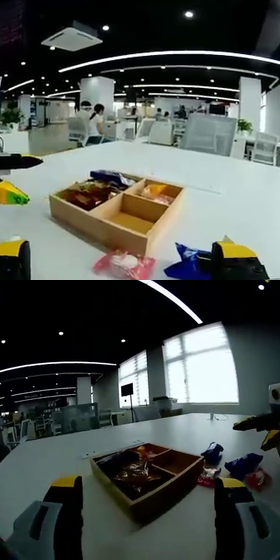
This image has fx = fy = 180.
Can you tell how far the blue packet at (108, 178) is from the camera? Round it.
Answer:
36 centimeters
Please report the distance between the lens and the pink packet at (123, 265). Round it.
Answer:
18 centimeters
camera to the wooden divided box at (116, 226) distance pls
Round it.
Answer:
22 centimeters
Which has the larger depth value, the spot at pixel (23, 90) or the spot at pixel (104, 36)?
Answer:
the spot at pixel (23, 90)
Camera distance of the spot at pixel (238, 90)? Round it.
Answer:
530 centimeters
For this image, determine the depth of the spot at pixel (152, 152). Round it.
Answer:
98 centimeters
